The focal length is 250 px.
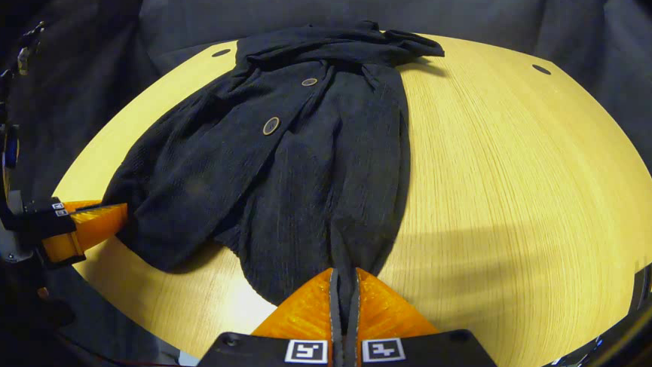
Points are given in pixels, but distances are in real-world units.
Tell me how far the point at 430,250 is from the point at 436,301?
0.042 meters

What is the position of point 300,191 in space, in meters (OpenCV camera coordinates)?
(-0.020, 0.006, 0.192)

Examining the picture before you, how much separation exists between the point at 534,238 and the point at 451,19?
2.288ft

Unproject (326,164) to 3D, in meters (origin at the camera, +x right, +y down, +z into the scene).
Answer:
(0.000, -0.018, 0.205)

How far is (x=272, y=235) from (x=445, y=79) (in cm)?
35.1

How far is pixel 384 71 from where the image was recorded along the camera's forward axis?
302 mm

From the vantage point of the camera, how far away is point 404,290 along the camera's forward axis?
0.463ft

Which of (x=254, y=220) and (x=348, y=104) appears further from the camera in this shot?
(x=348, y=104)

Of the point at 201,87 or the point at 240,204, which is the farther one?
the point at 201,87

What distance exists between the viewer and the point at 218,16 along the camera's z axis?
647mm

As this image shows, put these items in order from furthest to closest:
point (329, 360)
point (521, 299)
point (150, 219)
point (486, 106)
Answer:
point (486, 106)
point (150, 219)
point (521, 299)
point (329, 360)

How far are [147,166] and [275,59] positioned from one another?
26.3cm

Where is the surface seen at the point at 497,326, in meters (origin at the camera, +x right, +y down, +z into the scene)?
(0.115, 0.110, 0.110)

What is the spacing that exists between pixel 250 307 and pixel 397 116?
23.8cm

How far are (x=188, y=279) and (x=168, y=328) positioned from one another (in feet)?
0.177

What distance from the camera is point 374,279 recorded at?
12.8cm

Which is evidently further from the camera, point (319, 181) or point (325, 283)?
point (319, 181)

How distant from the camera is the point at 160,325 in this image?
0.130m

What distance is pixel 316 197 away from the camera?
187mm

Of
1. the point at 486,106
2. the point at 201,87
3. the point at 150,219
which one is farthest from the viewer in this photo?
the point at 201,87

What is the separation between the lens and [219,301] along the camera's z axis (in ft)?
0.487

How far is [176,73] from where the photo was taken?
0.482 m

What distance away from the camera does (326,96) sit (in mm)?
297
